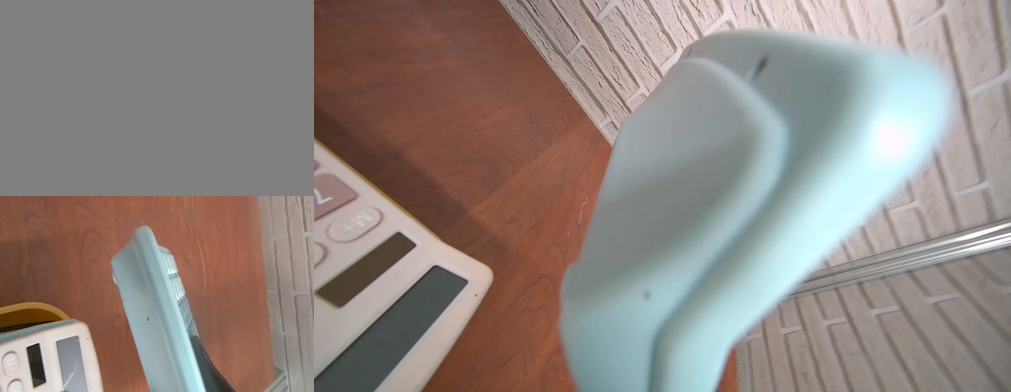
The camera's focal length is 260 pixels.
1. I'd like the distance from the camera to the spot at pixel [278, 376]. In centimetres, please. Number only.
73.9
2. Quick sanity check: the spot at pixel [200, 294] more than 34 cm out from the camera? Answer yes or no.
yes
3. How far does the camera sit from the spot at pixel [170, 210]? In centimetres, please. Number only.
47.2
4. What distance separates the spot at pixel [1, 214] from the camera? In centimetres, please. Number only.
33.2
5. From the camera's point of view, how much farther is the spot at pixel [170, 217] than the spot at pixel [17, 262]? In centimetres, please. Number only.
12.9
